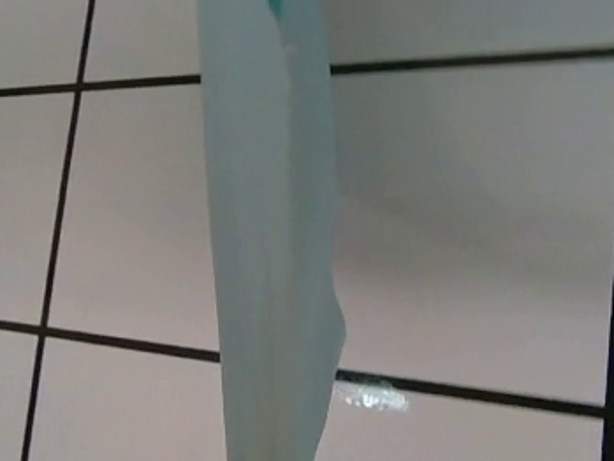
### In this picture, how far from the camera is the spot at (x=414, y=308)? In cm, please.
21.4 cm, roughly.

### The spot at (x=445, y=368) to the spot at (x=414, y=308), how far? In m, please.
Around 0.020 m.

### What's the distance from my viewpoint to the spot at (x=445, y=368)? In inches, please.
Depth: 8.2 in.

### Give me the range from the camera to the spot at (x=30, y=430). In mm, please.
The camera is 261 mm from the spot at (x=30, y=430).

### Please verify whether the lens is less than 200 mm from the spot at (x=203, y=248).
no

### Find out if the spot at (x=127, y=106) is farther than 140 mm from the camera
yes

